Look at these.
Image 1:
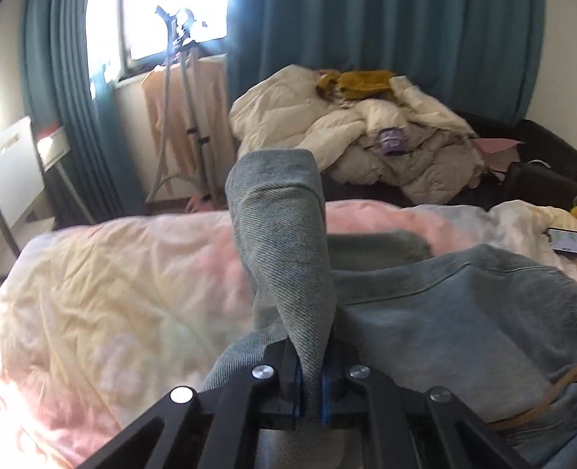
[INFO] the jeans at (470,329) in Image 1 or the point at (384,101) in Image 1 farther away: point at (384,101) in Image 1
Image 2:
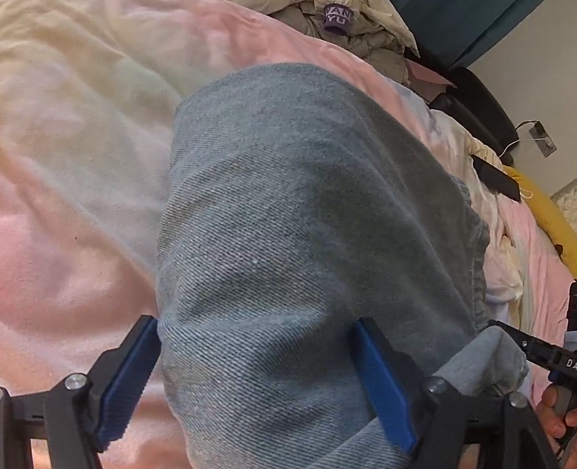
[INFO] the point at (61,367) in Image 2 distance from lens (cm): 9.6
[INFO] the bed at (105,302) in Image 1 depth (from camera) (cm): 25.7
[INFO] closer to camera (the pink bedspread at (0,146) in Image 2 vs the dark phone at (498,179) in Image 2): pink bedspread
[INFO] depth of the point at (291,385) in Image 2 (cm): 8.4
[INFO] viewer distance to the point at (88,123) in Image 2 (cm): 15.4
